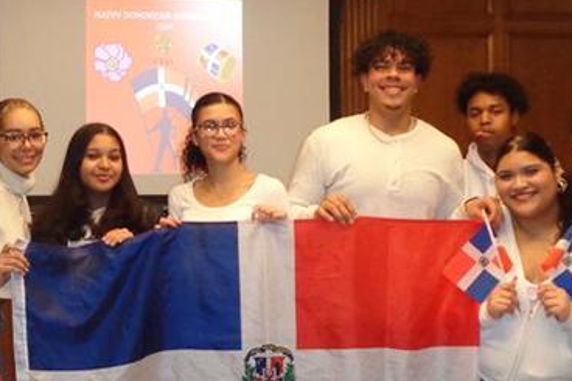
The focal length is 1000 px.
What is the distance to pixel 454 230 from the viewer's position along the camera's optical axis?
286 centimetres

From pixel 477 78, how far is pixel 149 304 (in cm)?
154

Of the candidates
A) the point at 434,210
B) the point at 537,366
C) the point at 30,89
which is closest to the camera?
the point at 537,366

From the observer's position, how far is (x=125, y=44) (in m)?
5.71

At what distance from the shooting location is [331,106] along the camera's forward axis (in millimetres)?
6002

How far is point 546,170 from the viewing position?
2.65m

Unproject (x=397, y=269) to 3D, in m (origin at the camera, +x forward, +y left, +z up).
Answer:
(2.84, -0.31, -0.22)

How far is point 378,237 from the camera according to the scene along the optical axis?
2833mm

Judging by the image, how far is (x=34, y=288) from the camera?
264 cm

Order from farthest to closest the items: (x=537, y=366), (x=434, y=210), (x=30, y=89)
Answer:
(x=30, y=89), (x=434, y=210), (x=537, y=366)

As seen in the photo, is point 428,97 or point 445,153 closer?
point 445,153

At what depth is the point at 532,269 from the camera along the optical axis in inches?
105

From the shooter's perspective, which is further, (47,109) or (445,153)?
(47,109)

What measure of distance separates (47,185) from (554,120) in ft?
10.2

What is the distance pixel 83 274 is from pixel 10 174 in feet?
1.13

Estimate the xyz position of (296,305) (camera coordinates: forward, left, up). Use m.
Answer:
(2.78, -0.03, -0.32)

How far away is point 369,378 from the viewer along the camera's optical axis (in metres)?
2.78

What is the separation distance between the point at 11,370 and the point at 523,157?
3283mm

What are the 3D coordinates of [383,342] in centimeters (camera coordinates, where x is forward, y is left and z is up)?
(281, -27, -43)

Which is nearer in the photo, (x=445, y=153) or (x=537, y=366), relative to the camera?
(x=537, y=366)

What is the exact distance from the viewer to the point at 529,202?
2.66 metres

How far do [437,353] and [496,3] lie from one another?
3.95m

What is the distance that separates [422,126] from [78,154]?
41.4 inches
